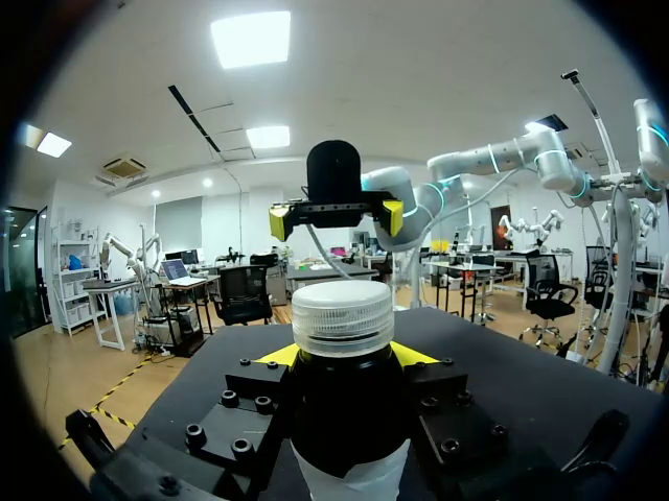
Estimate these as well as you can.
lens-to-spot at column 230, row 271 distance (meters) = 2.01
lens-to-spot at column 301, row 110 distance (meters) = 2.08
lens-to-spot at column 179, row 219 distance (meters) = 4.43
